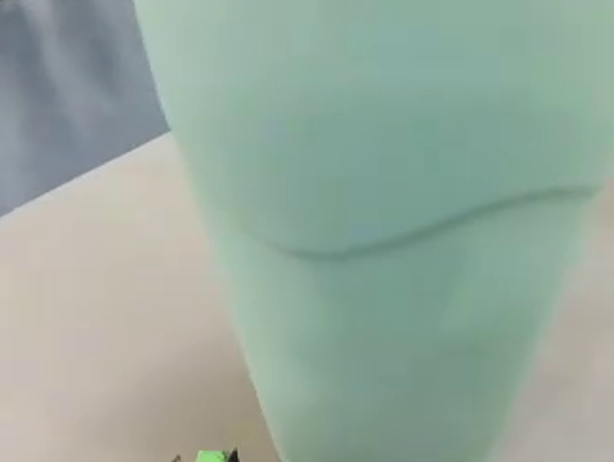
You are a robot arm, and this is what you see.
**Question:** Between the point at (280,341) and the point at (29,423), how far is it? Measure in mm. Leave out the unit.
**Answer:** 123

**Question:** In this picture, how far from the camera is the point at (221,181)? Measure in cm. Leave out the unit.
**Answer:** 9.7

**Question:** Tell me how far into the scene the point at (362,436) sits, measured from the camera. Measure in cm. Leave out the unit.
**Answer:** 13.5

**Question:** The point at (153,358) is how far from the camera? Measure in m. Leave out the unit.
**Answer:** 0.217

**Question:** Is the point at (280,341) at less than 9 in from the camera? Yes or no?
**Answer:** yes

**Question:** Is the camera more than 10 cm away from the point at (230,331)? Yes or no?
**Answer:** yes

